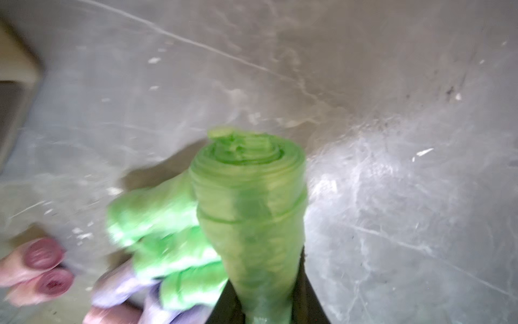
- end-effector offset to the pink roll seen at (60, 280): 289 millimeters to the left, then 164 millimeters down, then 95 millimeters forward.
